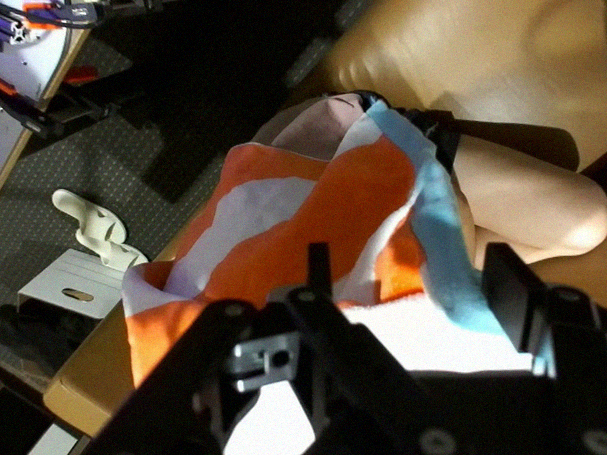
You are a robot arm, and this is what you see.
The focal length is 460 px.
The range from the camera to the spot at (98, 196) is 63.3 in.
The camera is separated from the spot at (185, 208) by 61.6 in.
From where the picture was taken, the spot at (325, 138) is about 29.5 in away.
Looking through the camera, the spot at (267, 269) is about 16.8 in away.
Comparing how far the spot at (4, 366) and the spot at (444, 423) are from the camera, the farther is the spot at (4, 366).
